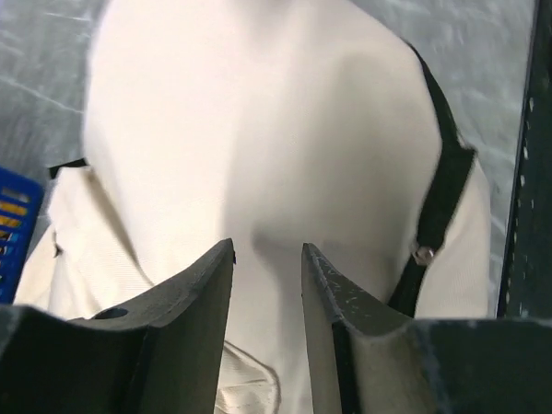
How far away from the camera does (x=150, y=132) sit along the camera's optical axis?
19.3cm

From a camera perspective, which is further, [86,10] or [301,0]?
[86,10]

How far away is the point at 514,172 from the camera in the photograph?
0.254m

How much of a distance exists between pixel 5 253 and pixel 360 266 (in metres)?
0.409

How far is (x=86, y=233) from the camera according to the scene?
0.745 ft

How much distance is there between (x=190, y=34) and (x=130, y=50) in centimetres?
5.0

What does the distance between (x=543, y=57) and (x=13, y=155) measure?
58.0cm

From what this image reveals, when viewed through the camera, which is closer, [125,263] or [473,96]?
[125,263]

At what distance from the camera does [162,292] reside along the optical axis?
0.297 feet

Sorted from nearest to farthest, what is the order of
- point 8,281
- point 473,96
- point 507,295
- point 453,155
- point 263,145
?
point 453,155 → point 263,145 → point 507,295 → point 473,96 → point 8,281

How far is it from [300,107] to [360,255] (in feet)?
0.235

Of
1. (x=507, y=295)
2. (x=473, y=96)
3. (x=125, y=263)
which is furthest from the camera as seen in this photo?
(x=473, y=96)

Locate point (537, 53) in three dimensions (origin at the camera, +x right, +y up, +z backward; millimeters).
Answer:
(198, 116, -266)

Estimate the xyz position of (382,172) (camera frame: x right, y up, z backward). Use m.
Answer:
(0.045, 0.014, -0.150)

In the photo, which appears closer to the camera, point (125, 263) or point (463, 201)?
point (463, 201)

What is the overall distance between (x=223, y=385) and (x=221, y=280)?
8.2 centimetres

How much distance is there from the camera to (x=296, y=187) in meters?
0.154

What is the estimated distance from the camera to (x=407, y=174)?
148 mm

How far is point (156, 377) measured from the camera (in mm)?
61

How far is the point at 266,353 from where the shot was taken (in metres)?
0.176

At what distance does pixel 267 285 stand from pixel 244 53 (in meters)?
0.106

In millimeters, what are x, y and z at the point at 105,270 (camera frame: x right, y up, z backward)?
(-100, -37, -211)

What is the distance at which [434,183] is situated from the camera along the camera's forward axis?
0.473 feet
